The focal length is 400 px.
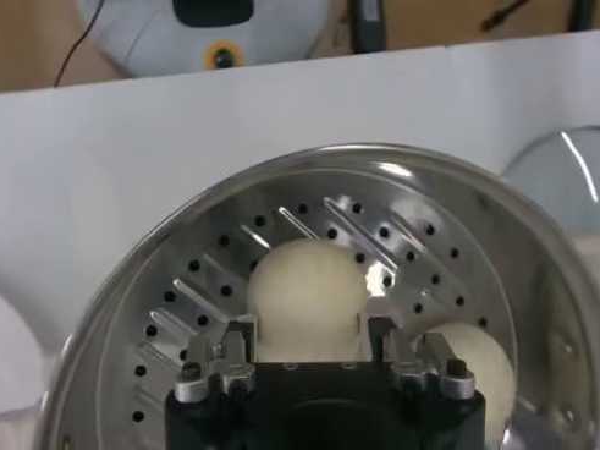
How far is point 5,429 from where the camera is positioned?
0.579 ft

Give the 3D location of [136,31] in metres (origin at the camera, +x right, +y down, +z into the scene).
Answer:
(-0.339, -0.401, 0.828)

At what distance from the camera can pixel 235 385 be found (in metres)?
0.145

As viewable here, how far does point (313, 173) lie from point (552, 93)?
37.1 cm

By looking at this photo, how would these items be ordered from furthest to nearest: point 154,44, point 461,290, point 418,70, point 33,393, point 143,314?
point 154,44 → point 418,70 → point 33,393 → point 461,290 → point 143,314

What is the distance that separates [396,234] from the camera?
0.866 feet

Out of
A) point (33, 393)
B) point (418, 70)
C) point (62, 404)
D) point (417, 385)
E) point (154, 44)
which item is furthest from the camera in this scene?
point (154, 44)

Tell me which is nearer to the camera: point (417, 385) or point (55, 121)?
point (417, 385)

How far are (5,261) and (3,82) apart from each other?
3.045 feet

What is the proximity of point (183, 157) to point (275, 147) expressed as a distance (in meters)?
0.088

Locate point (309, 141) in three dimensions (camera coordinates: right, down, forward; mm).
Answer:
(9, -83, 402)

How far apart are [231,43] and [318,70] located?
21.04 inches

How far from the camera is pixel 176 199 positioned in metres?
0.374

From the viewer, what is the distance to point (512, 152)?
454 millimetres

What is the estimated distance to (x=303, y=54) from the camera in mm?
893

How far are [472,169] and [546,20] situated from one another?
1486mm

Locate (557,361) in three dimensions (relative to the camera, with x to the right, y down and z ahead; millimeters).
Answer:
(163, 86, 254)

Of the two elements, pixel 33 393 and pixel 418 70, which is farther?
pixel 418 70

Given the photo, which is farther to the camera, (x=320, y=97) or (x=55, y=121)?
(x=320, y=97)

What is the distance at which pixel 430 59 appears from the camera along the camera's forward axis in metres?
0.429

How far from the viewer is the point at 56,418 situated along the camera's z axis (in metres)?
0.169

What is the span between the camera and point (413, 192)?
26.3 centimetres

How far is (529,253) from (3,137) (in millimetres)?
419
